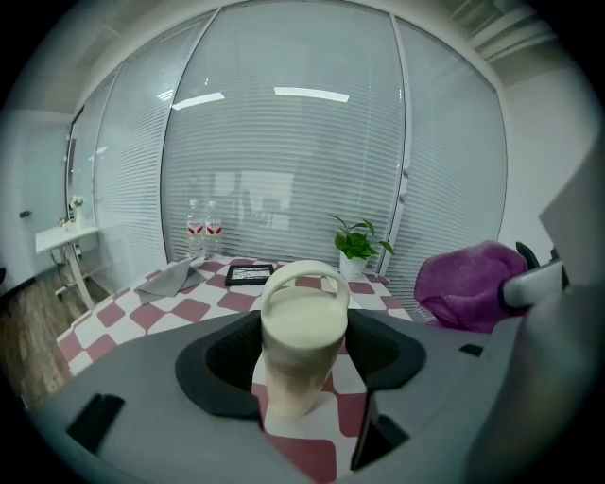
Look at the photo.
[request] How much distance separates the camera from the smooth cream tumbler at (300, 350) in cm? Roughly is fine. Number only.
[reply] 5
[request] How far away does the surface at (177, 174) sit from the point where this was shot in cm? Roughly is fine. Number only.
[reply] 50
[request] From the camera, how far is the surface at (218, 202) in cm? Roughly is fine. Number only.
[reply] 54
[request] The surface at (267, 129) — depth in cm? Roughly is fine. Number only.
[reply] 47
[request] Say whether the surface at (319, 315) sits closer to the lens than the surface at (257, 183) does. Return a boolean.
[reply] true
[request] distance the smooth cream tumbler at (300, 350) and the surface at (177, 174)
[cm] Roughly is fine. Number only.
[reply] 82
